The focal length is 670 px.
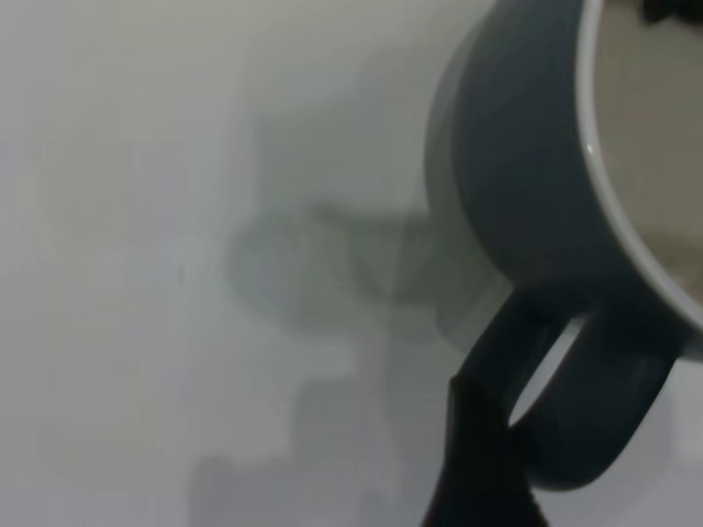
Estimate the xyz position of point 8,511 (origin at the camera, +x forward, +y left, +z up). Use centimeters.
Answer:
(19.5, 10.1, -6.9)

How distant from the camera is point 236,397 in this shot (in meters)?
0.19

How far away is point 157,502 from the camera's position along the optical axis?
195 mm

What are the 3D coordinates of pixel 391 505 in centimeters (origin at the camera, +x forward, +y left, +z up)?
(19.4, -0.9, -6.7)

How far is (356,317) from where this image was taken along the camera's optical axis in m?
0.19

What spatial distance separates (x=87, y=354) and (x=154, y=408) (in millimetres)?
25

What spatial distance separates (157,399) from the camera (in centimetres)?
19.4

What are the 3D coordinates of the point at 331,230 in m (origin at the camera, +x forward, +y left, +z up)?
(0.191, 0.008, 0.012)

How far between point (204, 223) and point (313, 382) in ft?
0.18

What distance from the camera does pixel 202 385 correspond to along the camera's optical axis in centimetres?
19.4

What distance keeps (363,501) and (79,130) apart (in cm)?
13.3

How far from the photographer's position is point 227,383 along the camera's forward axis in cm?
19.4

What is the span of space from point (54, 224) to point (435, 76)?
0.12 metres

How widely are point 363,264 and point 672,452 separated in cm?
9.3

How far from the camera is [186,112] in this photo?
19.1cm

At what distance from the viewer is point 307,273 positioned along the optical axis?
0.628 feet

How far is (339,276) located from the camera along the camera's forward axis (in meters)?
0.19

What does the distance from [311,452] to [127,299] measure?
0.225ft
